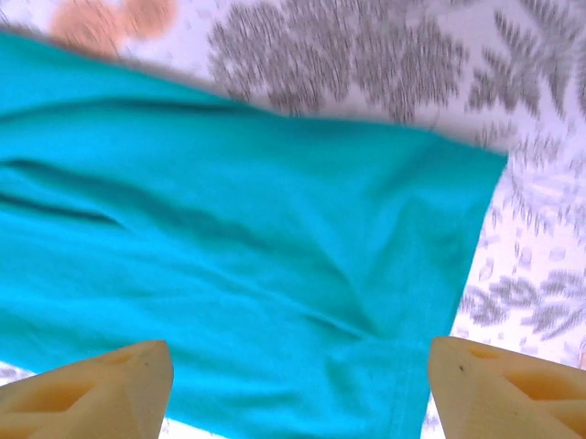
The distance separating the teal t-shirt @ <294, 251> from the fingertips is 11.1 centimeters.
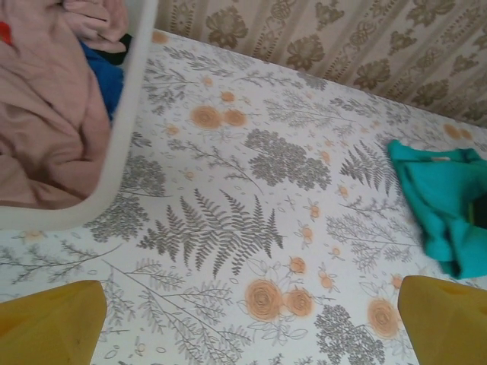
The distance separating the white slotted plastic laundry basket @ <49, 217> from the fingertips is 15.0 centimeters.
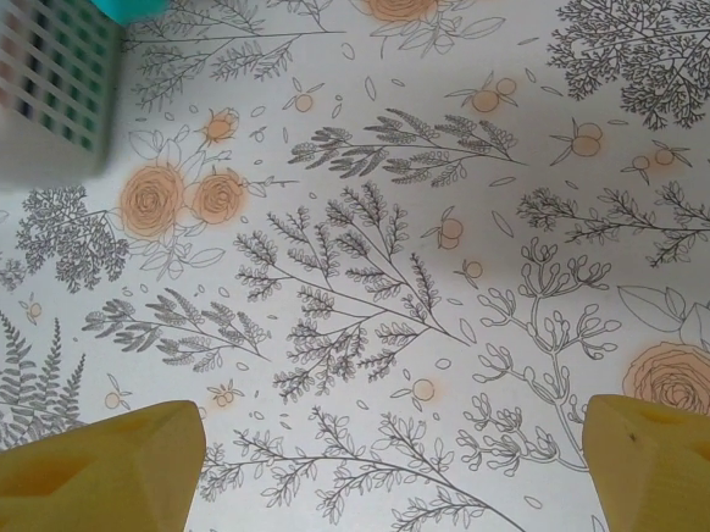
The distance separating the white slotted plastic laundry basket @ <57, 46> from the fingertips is 25.3 centimeters.
